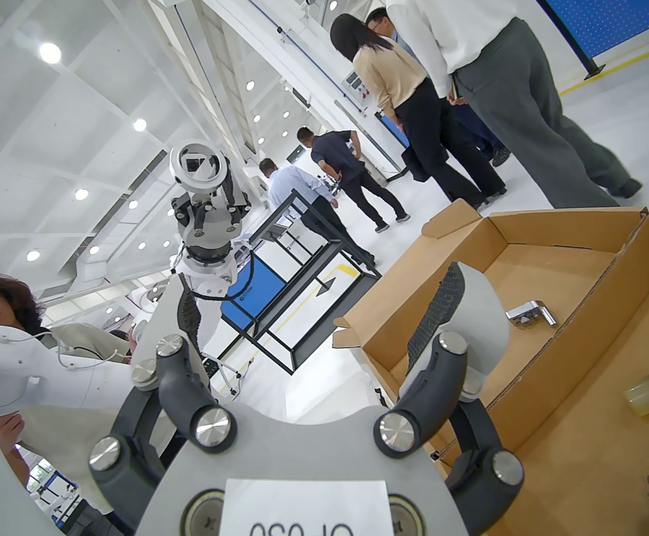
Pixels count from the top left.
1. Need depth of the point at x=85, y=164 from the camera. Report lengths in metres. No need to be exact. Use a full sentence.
In camera coordinates, the point at x=85, y=164 has a depth of 3.2 metres.
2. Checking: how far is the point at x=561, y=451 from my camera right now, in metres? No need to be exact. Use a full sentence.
Along the camera's viewing axis, the point at x=561, y=451 is 0.2 metres out.
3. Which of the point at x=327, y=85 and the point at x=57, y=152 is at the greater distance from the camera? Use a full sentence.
Measured from the camera, the farther of the point at x=327, y=85 and the point at x=57, y=152 is the point at x=327, y=85.
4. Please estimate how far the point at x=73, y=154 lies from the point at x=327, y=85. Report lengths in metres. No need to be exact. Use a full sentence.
A string stretched from the point at x=73, y=154 to the point at x=327, y=85 would measure 3.7 metres.
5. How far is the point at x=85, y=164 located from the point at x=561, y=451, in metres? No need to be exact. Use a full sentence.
The vector from the point at x=85, y=164 to the point at x=561, y=451 has a length of 4.9 metres.
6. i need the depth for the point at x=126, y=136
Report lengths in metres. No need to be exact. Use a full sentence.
The depth of the point at x=126, y=136 is 3.5 metres.
